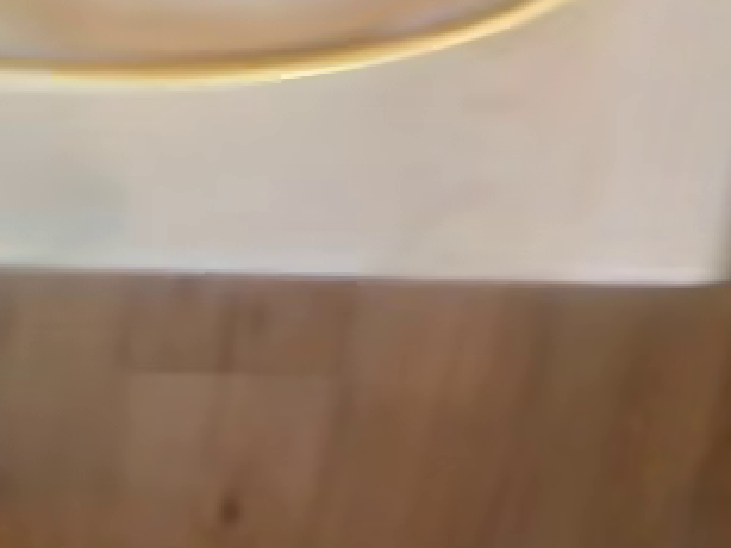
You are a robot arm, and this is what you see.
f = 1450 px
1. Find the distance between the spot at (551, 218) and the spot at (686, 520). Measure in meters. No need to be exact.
I get 0.28 meters.
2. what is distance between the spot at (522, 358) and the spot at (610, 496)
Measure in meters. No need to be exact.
Approximately 0.09 meters.
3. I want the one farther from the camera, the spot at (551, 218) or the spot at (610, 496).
The spot at (610, 496) is further.
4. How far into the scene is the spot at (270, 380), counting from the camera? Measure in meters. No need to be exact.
Its depth is about 0.55 meters.
